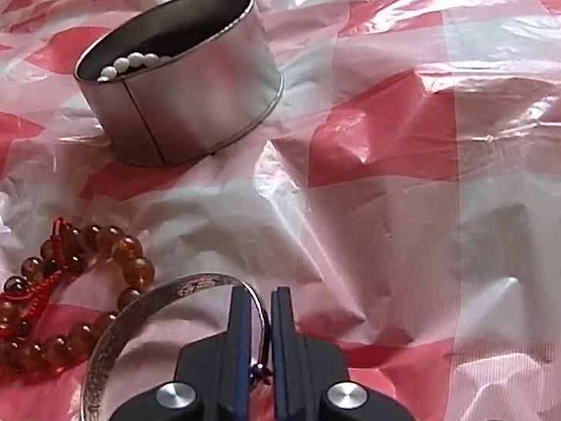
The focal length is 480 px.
the round metal tin seen at 181,114 - width	8.8 cm.
